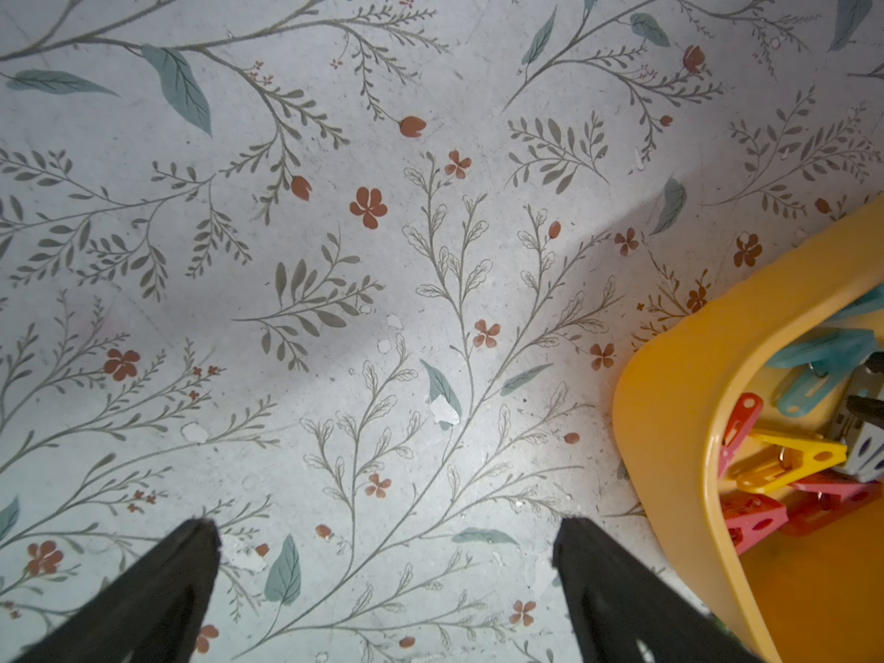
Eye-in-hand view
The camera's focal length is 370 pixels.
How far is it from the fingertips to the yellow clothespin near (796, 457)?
About 0.217 m.
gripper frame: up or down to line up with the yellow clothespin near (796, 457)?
Down.
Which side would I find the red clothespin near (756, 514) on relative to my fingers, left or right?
Right.
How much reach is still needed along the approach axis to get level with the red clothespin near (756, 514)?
About 0.064 m.
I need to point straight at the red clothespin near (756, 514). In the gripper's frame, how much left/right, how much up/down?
Right by 0.176 m and down by 0.073 m.
